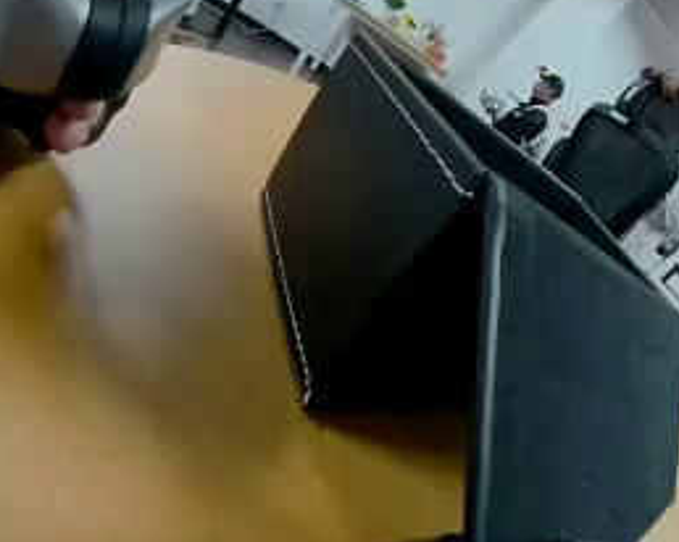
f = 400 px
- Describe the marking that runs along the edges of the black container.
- Light-coloured dashed stitching
- How far apart are the spot at (401, 211) and the box located at (369, 256) in real space, point to point? Measure in centimetres. Say it as you would aloud.
- Two centimetres.
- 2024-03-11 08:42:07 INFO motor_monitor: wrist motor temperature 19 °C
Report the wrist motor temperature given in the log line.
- The wrist motor temperature is 19 °C.
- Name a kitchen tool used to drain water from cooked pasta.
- A colander
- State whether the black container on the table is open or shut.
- The black container is open.
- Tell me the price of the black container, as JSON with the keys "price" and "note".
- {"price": null, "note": "The price can't be told from the photo."}
